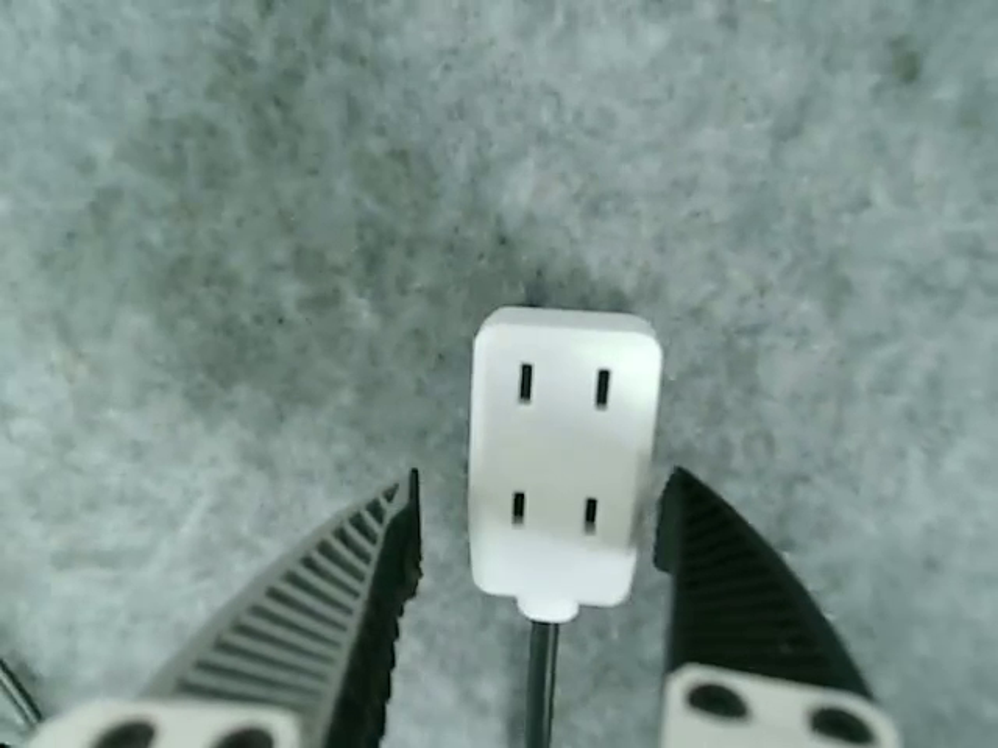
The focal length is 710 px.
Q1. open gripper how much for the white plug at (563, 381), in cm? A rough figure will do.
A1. 3

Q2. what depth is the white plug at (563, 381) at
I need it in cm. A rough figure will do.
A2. 11

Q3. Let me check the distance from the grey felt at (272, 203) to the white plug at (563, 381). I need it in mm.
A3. 56

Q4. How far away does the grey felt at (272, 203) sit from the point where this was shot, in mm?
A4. 117

